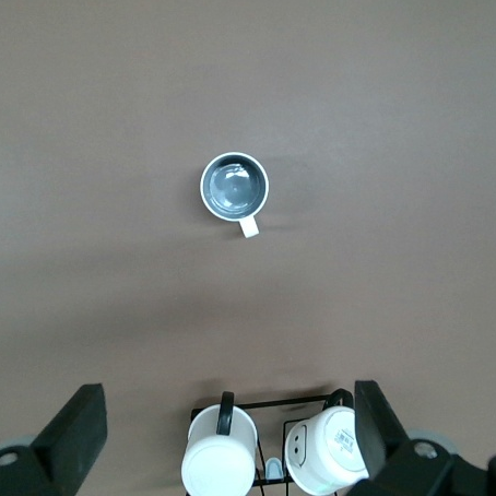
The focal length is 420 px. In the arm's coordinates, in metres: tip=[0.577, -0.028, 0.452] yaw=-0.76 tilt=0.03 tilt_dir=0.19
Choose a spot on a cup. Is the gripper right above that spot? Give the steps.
Cup: pixel (217, 468)
Spot straight below the gripper: (242, 247)
Offset right in the picture ~ -0.031 m
Offset up in the picture ~ -0.247 m
Picture right, in the arm's axes = (cos(yaw), sin(yaw)) = (cos(-0.76), sin(-0.76)) = (0.725, -0.689)
Picture up, in the arm's axes = (-sin(yaw), cos(yaw)) = (0.689, 0.725)
Move = offset right * picture right + offset up * picture up = -0.031 * (0.725, -0.689) + (-0.247) * (0.689, 0.725) = (-0.193, -0.158) m
New position = tip + move = (0.577, -0.028) + (-0.193, -0.158) = (0.384, -0.186) m
Length of the move = sqrt((-0.193)**2 + (-0.158)**2) = 0.249 m
Lined up (within 0.02 m)? 0.249 >= 0.02, so no
